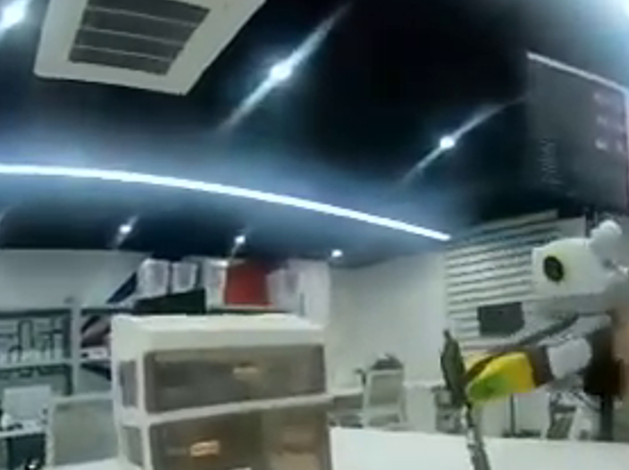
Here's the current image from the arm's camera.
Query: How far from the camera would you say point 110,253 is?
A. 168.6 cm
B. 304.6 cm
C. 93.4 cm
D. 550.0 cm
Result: D. 550.0 cm
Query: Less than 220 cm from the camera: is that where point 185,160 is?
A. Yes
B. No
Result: B. No
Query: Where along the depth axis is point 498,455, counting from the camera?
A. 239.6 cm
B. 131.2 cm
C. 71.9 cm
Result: C. 71.9 cm
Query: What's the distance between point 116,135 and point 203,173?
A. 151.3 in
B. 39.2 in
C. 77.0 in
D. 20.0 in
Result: B. 39.2 in
